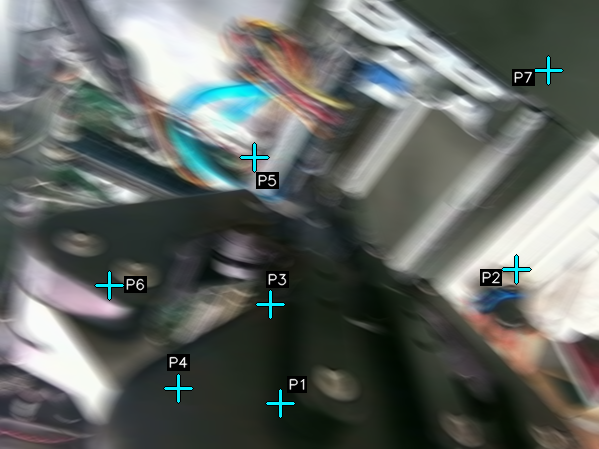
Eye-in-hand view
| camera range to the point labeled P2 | 41.9 cm. |
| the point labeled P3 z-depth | 8.2 cm. |
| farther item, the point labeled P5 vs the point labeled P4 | The point labeled P5. |
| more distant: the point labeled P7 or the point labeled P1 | The point labeled P7. |
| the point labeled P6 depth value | 6.4 cm. |
